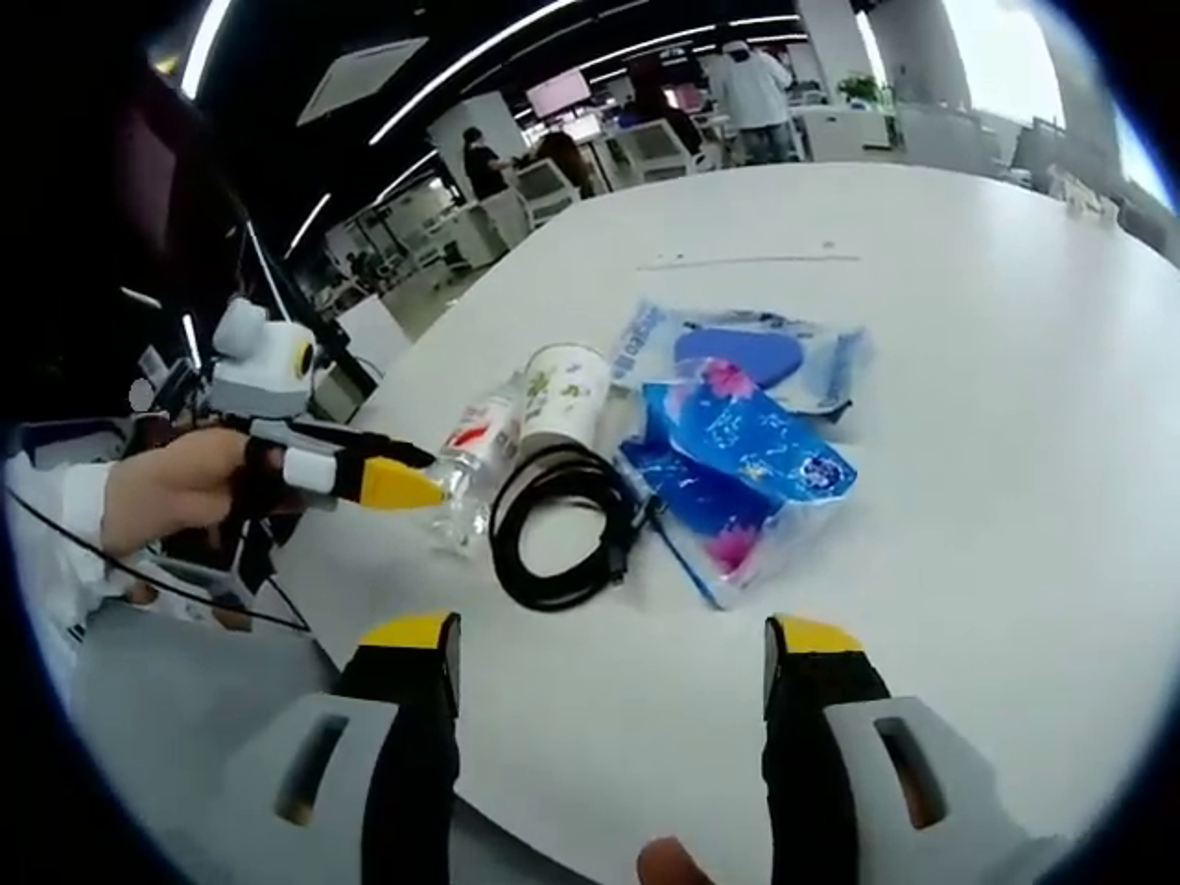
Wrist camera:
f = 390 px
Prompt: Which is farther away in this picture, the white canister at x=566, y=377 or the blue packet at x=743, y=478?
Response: the white canister

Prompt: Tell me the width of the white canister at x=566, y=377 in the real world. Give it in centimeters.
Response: 5.6 cm

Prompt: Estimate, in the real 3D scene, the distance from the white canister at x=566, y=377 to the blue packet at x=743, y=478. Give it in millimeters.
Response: 148 mm

